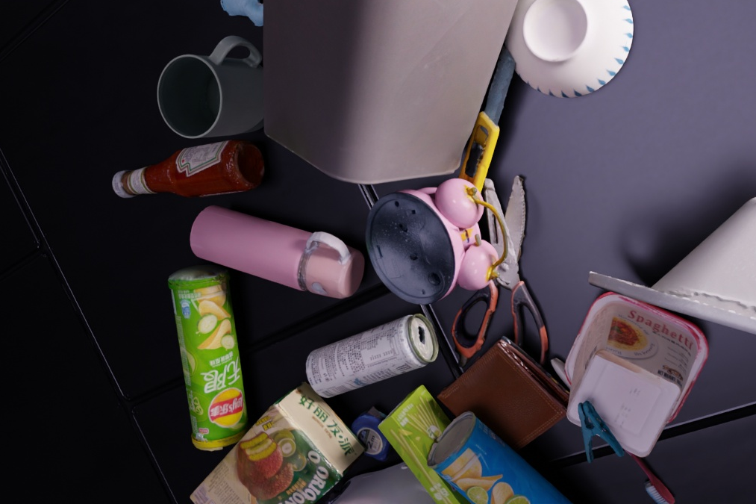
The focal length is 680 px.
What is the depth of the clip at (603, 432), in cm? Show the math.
Edge pixels: (579, 403), (591, 462)
Actual size ≈ 5.1 cm
Apparent size = √((591 − 579)² + (462 − 403)²) = 60 px
Distance from the camera = focal length × actual size / apparent size = 680 × 5.1 / 60 = 57.8 cm
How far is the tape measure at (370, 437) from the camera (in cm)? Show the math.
Edge pixels: (374, 406), (374, 458)
Actual size ≈ 6.1 cm
Apparent size = 458 − 406 = 52 px
Distance from the camera = focal length × actual size / apparent size = 680 × 6.1 / 52 = 79.8 cm
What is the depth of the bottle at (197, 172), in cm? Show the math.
Edge pixels: (111, 183), (263, 161)
Actual size ≈ 18.2 cm
Apparent size = √((263 − 111)² + (183 − 161)²) = 154 px
Distance from the camera = focal length × actual size / apparent size = 680 × 18.2 / 154 = 80.4 cm
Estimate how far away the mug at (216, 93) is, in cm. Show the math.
Edge pixels: (157, 87), (263, 87)
Actual size ≈ 11.3 cm
Apparent size = 263 − 157 = 106 px
Distance from the camera = focal length × actual size / apparent size = 680 × 11.3 / 106 = 72.5 cm
